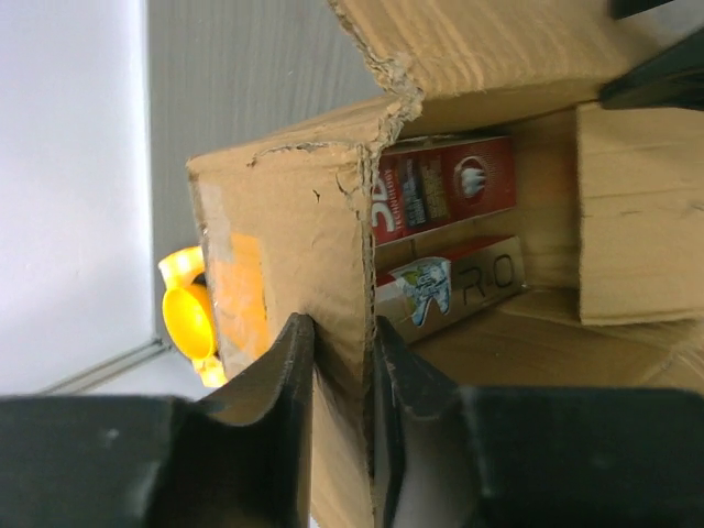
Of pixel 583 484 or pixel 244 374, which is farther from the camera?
pixel 244 374

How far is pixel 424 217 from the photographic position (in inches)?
11.48

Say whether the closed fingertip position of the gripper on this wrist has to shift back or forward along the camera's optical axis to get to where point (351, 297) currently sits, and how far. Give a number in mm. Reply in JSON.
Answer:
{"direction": "back", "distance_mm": 30}

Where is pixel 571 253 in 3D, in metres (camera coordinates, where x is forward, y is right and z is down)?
(0.319, 0.162, -0.010)

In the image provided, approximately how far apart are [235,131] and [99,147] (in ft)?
0.788

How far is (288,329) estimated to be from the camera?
0.122 m

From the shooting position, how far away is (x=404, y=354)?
0.101 meters

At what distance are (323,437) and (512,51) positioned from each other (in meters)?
0.152

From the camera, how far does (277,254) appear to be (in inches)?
5.85

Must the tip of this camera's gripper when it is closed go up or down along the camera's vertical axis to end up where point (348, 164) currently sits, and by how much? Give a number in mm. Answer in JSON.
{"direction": "up", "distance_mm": 44}

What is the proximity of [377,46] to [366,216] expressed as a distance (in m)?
0.057

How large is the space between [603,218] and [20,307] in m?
0.741

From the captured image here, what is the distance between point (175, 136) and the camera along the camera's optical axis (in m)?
0.607

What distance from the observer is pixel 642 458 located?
1.23 inches

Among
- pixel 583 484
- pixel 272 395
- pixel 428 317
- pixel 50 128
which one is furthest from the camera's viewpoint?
pixel 50 128

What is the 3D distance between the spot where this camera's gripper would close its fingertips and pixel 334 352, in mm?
20

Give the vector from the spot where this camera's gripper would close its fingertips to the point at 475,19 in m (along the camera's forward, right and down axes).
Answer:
(0.004, 0.047, -0.107)

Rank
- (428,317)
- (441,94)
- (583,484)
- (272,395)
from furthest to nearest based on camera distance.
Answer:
(428,317) > (441,94) > (272,395) > (583,484)

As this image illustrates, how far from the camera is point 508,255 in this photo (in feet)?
1.103

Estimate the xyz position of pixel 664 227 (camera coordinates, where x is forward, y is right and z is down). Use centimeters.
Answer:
(25.3, 18.4, -2.3)

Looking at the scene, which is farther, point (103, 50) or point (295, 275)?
point (103, 50)

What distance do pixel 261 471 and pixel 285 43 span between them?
474mm

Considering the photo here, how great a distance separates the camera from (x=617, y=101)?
190 mm

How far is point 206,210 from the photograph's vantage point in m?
0.198

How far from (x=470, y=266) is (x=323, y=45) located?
26.9 centimetres

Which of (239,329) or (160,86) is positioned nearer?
(239,329)

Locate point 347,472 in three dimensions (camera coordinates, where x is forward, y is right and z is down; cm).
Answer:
(13.8, -0.2, 6.6)
